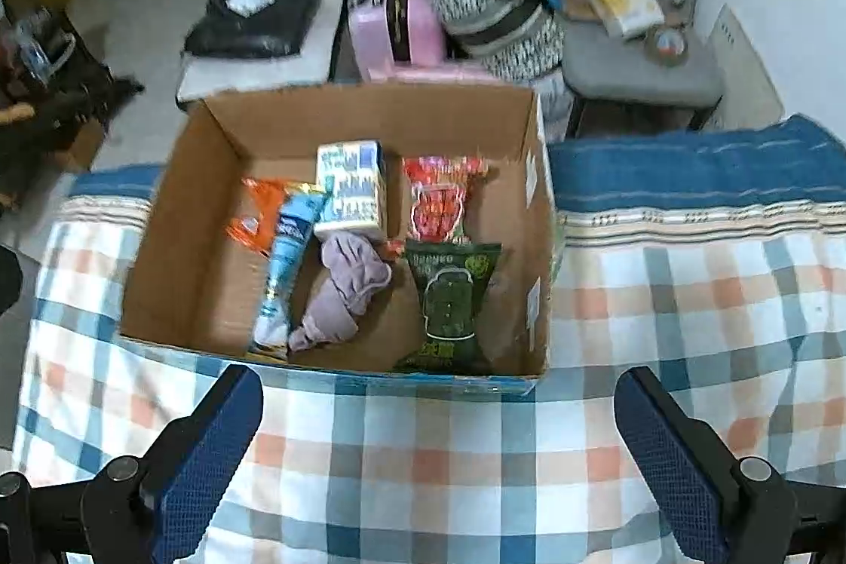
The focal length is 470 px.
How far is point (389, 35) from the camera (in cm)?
100.7
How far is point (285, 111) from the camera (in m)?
0.426
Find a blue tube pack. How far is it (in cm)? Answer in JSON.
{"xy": [304, 203], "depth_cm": 40.4}
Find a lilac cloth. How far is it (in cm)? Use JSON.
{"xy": [358, 271], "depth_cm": 38.6}
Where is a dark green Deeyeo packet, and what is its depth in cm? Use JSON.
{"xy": [450, 275], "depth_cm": 36.7}
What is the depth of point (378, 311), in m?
0.408
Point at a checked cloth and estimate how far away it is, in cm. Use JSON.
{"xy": [392, 551], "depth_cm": 31.6}
